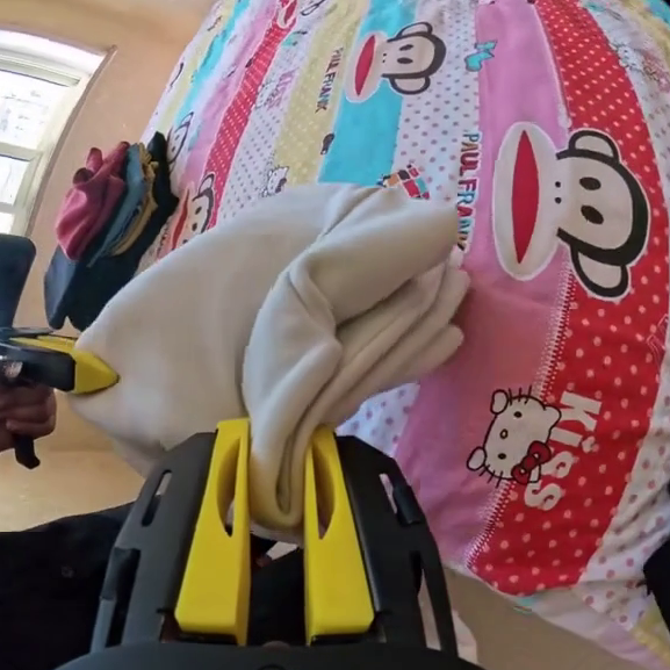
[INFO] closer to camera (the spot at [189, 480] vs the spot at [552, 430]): spot at [189, 480]
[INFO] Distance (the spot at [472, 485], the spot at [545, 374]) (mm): 121
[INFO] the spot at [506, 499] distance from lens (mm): 245
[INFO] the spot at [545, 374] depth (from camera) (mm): 268
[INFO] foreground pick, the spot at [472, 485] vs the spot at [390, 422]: spot at [472, 485]
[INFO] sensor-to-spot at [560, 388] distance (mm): 258
